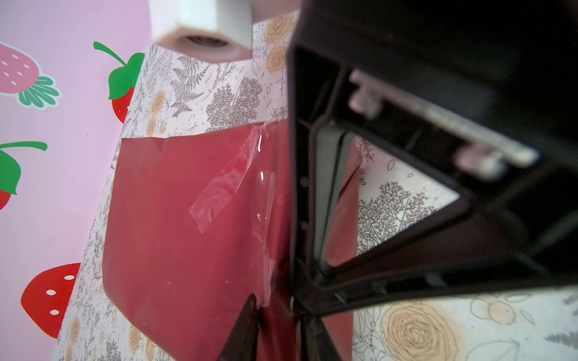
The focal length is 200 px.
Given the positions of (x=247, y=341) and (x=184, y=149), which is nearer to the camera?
(x=247, y=341)

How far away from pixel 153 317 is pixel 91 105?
1.474ft

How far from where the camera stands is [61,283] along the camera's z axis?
1.354 feet

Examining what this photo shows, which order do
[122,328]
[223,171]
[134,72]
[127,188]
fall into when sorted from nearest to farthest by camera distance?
[223,171], [127,188], [122,328], [134,72]

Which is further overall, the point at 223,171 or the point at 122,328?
the point at 122,328

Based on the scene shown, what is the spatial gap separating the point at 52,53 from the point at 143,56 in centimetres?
14.0

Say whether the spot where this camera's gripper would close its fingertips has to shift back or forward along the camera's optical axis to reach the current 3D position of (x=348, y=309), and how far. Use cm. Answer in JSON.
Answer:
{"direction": "back", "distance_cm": 2.8}

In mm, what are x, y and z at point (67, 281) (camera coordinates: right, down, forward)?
(-443, 177, 419)

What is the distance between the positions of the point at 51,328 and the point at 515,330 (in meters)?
0.700

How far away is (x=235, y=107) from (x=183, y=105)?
114 mm

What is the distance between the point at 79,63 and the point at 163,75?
0.163 m

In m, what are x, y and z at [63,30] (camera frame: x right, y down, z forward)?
(-0.371, -0.256, 0.347)

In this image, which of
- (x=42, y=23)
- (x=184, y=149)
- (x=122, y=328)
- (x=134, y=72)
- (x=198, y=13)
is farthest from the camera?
(x=134, y=72)

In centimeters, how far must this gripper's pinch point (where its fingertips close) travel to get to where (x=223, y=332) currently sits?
3.3

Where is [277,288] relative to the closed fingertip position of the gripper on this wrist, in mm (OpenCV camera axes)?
(-1, -13, -10)

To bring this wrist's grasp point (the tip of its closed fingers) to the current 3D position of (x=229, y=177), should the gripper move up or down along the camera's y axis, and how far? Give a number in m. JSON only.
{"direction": "up", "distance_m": 0.057}

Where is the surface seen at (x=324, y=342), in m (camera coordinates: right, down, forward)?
(0.014, 0.047, 0.066)

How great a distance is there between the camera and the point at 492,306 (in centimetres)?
10.9

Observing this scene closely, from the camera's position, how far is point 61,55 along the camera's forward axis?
0.351 m

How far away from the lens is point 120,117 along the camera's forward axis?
43.1 centimetres

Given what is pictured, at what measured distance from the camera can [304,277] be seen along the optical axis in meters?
0.075

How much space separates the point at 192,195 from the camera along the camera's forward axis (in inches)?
5.18

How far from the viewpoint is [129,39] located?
16.24 inches

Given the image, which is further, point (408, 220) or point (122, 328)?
point (122, 328)

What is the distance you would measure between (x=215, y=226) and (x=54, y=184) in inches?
18.20

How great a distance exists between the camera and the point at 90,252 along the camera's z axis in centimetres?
38.5

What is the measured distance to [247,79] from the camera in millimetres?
240
